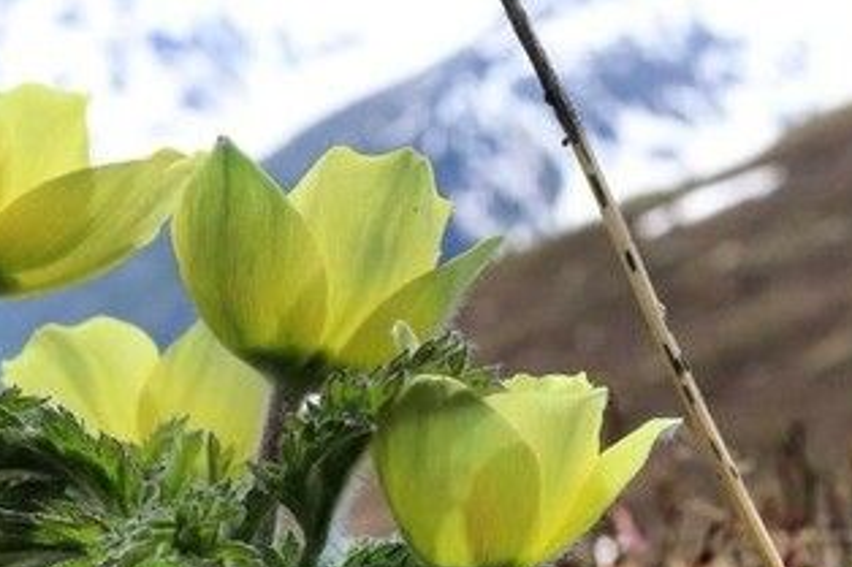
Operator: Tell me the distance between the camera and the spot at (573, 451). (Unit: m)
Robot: Approx. 0.396 metres
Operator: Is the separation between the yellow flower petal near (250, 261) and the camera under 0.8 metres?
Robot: Yes
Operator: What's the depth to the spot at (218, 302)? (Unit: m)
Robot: Approx. 0.416 metres
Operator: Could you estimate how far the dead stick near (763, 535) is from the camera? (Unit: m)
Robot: Approx. 0.469 metres
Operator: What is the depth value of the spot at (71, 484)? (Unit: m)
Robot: Approx. 0.410 metres
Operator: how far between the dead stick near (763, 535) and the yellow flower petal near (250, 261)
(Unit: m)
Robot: Approx. 0.096 metres
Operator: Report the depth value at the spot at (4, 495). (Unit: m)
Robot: Approx. 0.416 metres
